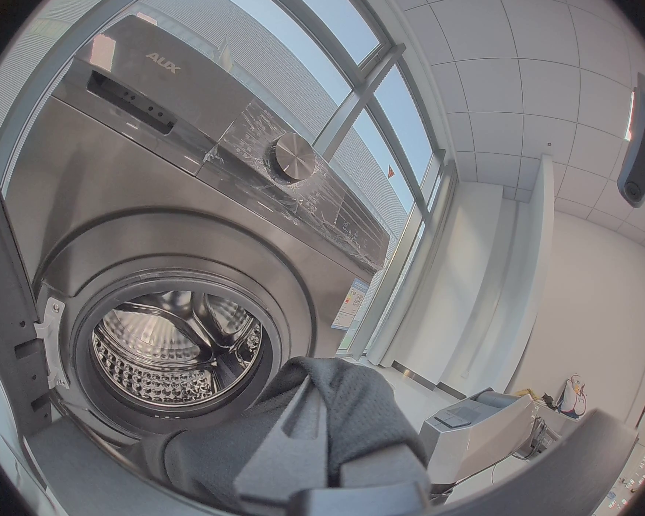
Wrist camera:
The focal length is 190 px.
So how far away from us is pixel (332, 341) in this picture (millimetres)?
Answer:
389
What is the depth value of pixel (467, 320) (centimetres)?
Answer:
181.9
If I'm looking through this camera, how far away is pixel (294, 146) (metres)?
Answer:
0.215
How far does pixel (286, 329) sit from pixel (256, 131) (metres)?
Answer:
0.293
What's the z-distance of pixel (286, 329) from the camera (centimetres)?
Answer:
31.2
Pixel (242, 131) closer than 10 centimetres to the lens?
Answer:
no
